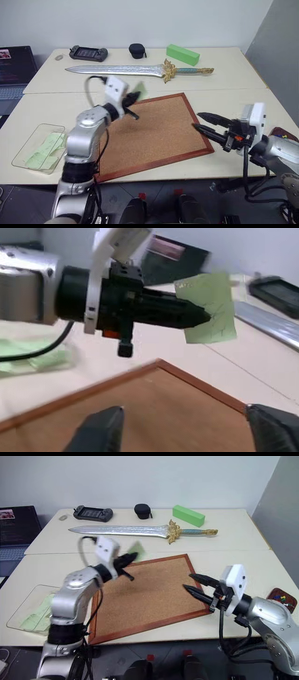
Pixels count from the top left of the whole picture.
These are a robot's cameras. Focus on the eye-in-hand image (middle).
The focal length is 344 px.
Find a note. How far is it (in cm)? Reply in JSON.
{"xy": [210, 308], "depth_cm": 33.4}
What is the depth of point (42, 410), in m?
0.39
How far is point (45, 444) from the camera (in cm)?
34.6
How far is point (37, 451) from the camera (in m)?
0.34
